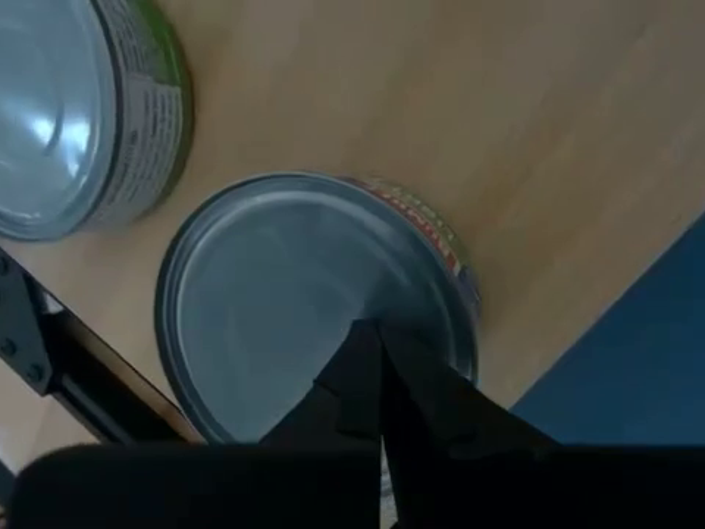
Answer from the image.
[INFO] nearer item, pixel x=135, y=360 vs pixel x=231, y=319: Pixel x=231, y=319.
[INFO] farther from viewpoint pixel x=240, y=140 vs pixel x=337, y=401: Pixel x=240, y=140.
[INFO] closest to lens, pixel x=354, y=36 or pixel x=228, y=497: Pixel x=228, y=497.
